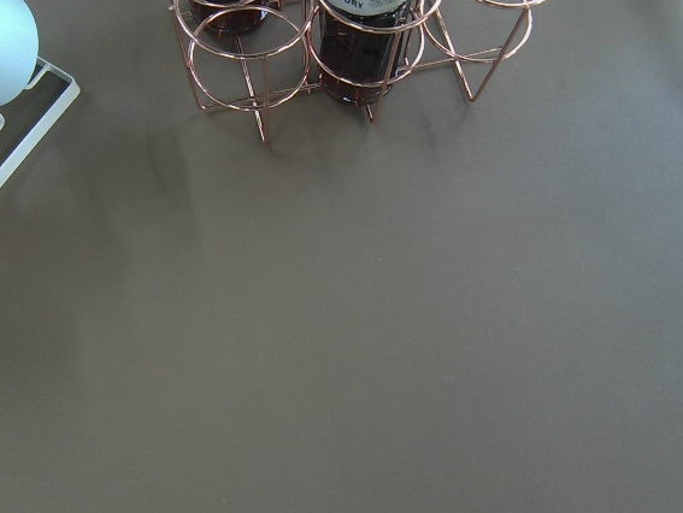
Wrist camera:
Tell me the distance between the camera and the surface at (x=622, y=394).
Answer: 41.9 cm.
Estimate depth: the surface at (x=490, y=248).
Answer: 44.1 cm.
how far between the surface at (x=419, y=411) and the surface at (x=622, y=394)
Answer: 15.4 cm.
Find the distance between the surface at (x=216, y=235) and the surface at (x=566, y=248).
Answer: 27.4 cm.
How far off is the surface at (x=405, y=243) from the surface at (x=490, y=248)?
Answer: 6.8 cm.
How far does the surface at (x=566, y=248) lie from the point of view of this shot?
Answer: 44.8 cm.
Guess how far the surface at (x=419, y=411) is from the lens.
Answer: 40.1 cm.
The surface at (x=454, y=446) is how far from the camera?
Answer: 39.6 cm.
